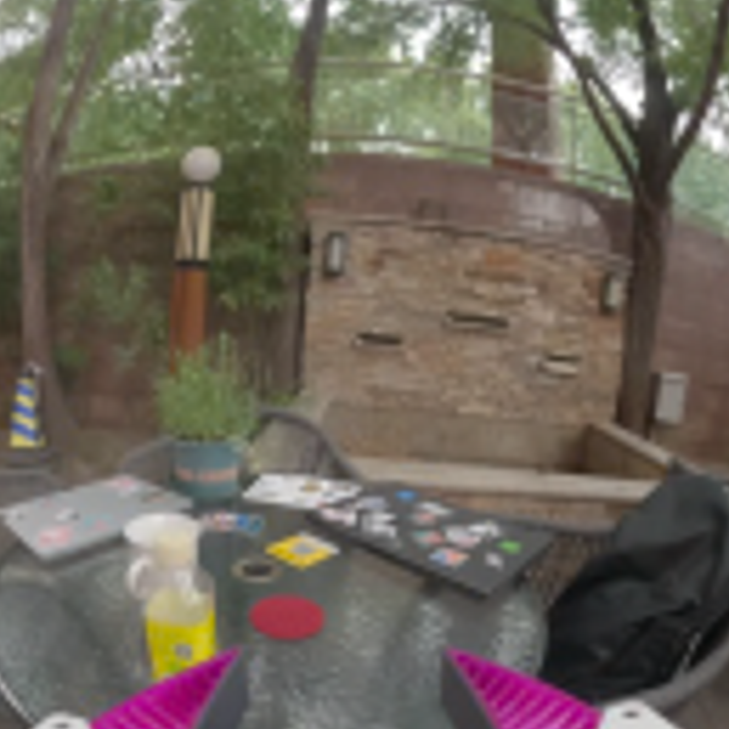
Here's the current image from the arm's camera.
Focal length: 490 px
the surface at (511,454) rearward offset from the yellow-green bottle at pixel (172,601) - 3.39 metres
